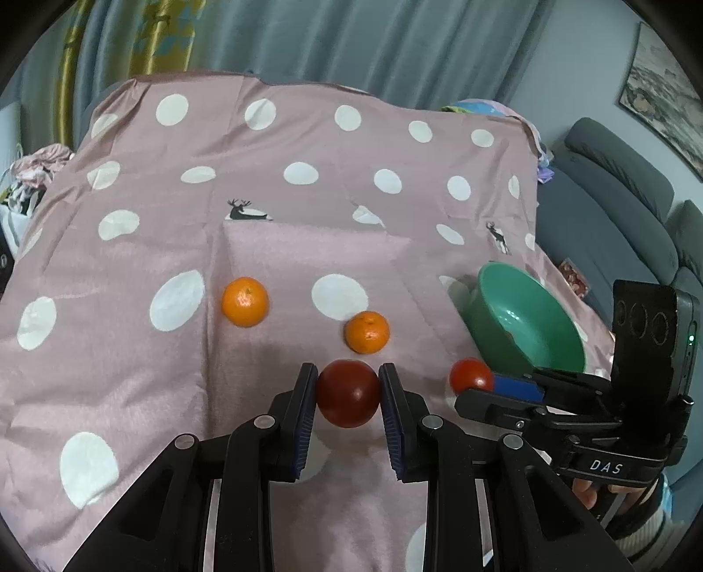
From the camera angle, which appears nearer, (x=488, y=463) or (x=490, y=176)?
(x=488, y=463)

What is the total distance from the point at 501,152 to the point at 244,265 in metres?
0.727

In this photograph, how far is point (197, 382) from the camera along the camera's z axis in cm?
17.1

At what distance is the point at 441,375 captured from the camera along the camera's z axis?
269mm

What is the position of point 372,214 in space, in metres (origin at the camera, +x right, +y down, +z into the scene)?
(0.042, -0.148, 0.455)

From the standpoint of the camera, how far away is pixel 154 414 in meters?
0.155

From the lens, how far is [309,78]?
72.3cm

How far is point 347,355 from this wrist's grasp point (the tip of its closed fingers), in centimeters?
14.0

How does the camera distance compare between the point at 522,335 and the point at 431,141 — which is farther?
the point at 431,141

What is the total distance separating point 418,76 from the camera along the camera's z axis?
83.0 centimetres

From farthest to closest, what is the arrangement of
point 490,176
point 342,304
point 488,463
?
1. point 490,176
2. point 342,304
3. point 488,463

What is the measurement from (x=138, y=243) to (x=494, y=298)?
51.4 centimetres

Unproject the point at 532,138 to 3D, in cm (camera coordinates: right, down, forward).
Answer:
(55.3, -48.5, 56.4)

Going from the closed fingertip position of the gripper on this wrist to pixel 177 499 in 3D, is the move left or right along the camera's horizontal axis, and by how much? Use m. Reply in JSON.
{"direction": "left", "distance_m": 0.041}

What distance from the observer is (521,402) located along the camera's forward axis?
0.116m

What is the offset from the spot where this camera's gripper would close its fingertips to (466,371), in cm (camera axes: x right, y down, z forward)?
(6.7, 0.6, 0.8)

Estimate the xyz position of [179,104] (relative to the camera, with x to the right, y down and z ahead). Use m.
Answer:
(-0.336, -0.387, 0.351)

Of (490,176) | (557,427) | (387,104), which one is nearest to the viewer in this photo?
(557,427)

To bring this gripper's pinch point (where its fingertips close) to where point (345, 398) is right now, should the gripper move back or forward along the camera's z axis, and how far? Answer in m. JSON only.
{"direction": "back", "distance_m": 0.026}

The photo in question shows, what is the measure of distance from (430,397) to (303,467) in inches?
8.36

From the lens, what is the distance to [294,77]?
0.692 metres

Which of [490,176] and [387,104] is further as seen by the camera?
[490,176]

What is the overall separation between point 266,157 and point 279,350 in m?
0.422

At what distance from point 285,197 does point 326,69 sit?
0.749 m

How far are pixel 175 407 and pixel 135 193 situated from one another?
0.377 metres

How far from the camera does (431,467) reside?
0.065 m

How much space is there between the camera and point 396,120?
0.569m
